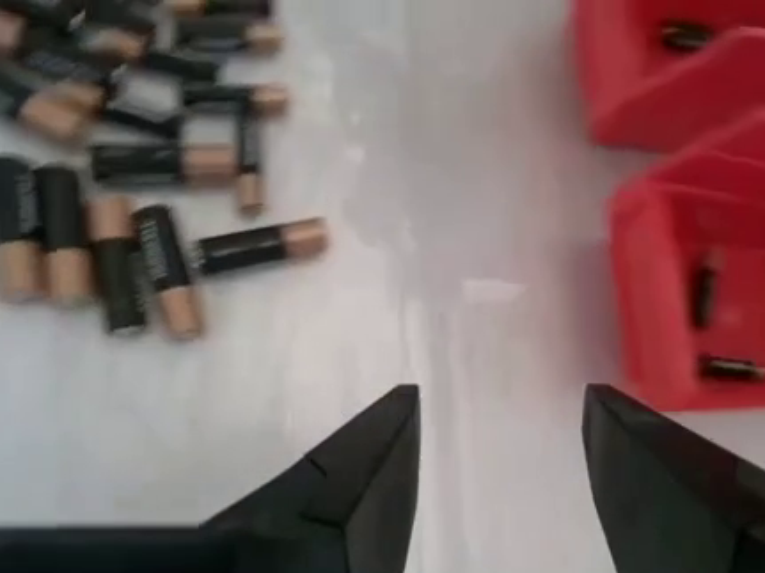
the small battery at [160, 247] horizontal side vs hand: left
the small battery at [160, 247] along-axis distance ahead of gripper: 10.2 cm
